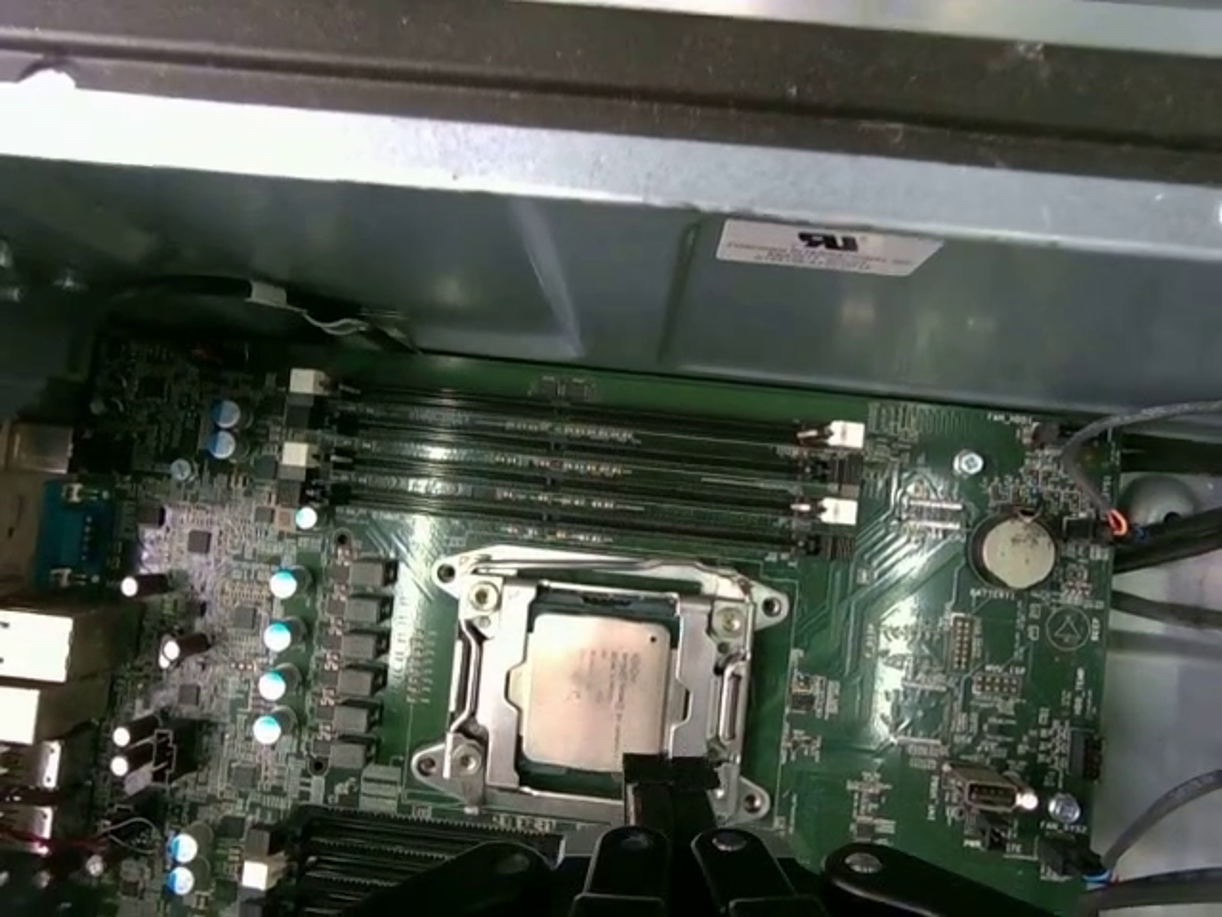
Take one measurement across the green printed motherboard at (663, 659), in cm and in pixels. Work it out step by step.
Physical span ≈ 28.0 cm
Opposite edges: (141, 625), (1100, 689)
Span in the image = √((1100 - 141)² + (689 - 625)²) = 961 px
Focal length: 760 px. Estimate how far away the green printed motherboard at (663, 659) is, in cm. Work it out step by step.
Distance from the camera = focal length · physical span / span in the image = 760 · 28.0 / 961 = 22.1 cm
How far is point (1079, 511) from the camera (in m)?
0.215
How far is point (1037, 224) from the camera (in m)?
0.071
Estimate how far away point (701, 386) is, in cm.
21.8
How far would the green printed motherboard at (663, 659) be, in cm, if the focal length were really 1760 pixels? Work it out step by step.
Distance from the camera = focal length · physical span / span in the image = 1760 · 28.0 / 961 = 51.3 cm
